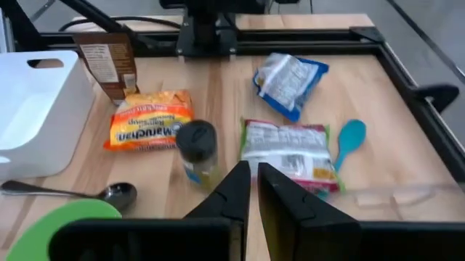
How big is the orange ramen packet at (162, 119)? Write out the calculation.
Real size: about 12.2 cm
Opposite edges: (110, 124), (192, 117)
Apparent size = sqrt((192 - 110)^2 + (124 - 117)^2) = 82 px
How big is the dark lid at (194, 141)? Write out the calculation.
Real size: about 4.2 cm
Opposite edges: (179, 149), (215, 131)
Apparent size = sqrt((215 - 179)^2 + (149 - 131)^2) = 40 px
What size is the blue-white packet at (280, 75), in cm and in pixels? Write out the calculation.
Real size: about 9.3 cm
Opposite edges: (263, 65), (310, 93)
Apparent size = sqrt((310 - 263)^2 + (93 - 65)^2) = 55 px
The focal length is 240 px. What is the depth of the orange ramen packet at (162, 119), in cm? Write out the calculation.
Depth = focal length * real size / apparent size = 240 * 12.2 / 82 = 35.7 cm
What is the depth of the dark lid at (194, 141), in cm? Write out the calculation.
Depth = focal length * real size / apparent size = 240 * 4.2 / 40 = 25.2 cm
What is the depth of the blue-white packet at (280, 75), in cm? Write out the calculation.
Depth = focal length * real size / apparent size = 240 * 9.3 / 55 = 40.6 cm
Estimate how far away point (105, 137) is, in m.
0.382
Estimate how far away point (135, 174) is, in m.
0.342
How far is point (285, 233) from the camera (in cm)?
6.8
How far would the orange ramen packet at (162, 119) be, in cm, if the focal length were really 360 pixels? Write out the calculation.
Depth = focal length * real size / apparent size = 360 * 12.2 / 82 = 53.6 cm
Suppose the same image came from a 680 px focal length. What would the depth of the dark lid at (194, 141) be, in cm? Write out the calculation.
Depth = focal length * real size / apparent size = 680 * 4.2 / 40 = 71.4 cm
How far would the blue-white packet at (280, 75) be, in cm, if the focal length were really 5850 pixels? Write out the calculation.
Depth = focal length * real size / apparent size = 5850 * 9.3 / 55 = 989.2 cm
